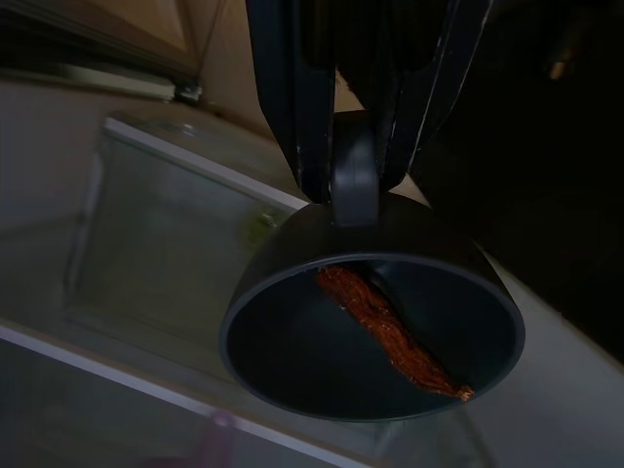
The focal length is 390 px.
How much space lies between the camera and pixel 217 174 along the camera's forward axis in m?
0.423

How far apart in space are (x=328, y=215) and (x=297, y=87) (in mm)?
41

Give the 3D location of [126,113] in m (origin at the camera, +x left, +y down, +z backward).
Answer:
(0.211, -0.146, -0.442)

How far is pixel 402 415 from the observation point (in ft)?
0.507

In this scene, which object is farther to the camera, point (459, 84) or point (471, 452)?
point (471, 452)

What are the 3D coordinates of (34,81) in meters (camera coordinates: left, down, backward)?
(0.224, -0.130, -0.312)

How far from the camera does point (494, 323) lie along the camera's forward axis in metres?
0.122

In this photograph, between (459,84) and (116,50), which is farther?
(116,50)

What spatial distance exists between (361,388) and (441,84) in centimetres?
13.4

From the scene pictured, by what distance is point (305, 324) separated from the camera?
173mm

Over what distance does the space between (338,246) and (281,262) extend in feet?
0.051

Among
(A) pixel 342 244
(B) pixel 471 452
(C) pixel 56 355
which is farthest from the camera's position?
(B) pixel 471 452

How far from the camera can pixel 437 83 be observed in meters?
0.068

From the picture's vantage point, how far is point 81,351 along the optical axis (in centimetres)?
23.3

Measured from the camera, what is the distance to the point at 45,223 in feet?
1.228

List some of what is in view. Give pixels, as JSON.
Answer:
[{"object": "dark cup", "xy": [371, 331]}]

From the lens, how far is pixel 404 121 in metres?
0.074

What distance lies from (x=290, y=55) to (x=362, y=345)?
0.138 meters
